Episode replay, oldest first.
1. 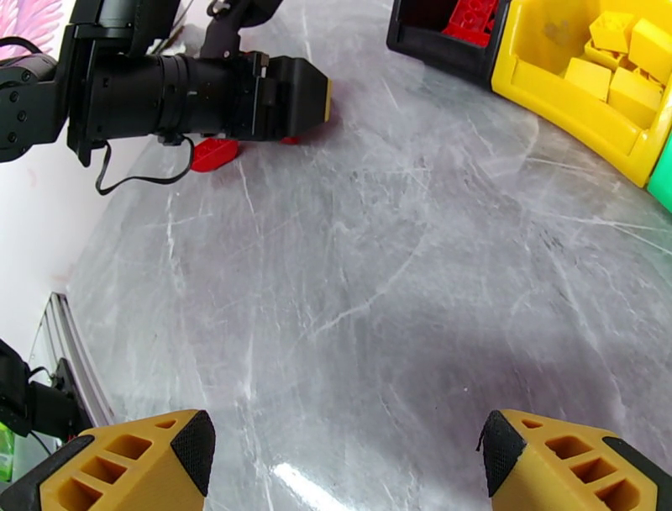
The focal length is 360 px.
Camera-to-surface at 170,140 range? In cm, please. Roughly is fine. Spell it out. Twenty-one centimetres.
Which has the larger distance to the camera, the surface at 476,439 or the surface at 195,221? The surface at 195,221.
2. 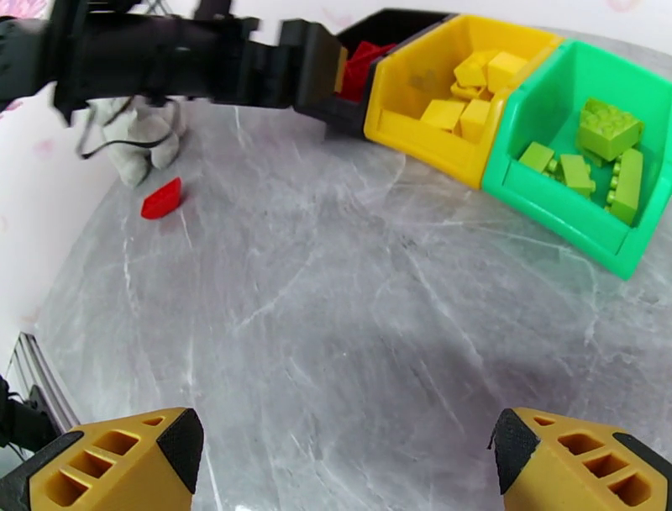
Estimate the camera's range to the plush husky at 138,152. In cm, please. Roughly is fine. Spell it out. Forty-eight centimetres.
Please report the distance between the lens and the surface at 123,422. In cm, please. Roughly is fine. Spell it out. Seven centimetres.
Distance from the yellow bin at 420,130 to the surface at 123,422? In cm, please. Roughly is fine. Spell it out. Twenty-six centimetres.
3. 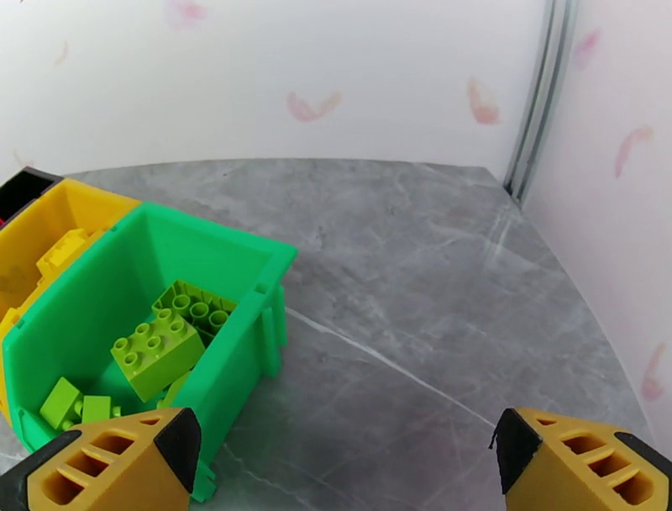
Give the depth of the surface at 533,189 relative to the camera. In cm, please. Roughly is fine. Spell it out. Forty-five centimetres.
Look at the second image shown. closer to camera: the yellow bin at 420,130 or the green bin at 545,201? The green bin.
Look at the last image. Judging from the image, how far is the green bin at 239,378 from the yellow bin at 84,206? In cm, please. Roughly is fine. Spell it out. Twenty centimetres.
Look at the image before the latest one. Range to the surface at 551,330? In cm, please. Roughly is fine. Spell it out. Nineteen centimetres.
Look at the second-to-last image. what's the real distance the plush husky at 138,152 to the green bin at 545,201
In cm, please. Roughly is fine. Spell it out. Fifty-six centimetres.
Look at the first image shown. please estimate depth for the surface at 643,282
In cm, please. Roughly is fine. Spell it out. Thirteen centimetres.
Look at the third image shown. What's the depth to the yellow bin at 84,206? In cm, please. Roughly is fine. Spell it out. Twenty-three centimetres.
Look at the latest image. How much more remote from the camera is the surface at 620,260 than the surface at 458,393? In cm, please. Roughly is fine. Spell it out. Eight centimetres.
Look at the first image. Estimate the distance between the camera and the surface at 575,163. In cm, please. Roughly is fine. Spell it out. Eighteen centimetres.
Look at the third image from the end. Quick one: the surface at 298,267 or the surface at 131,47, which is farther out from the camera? The surface at 298,267.
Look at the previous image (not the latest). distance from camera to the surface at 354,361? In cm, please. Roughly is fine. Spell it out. Twenty-two centimetres.
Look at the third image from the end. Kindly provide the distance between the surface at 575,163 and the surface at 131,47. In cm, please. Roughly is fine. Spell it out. Twenty-seven centimetres.
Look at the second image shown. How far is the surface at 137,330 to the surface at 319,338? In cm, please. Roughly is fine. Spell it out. Twenty-one centimetres.
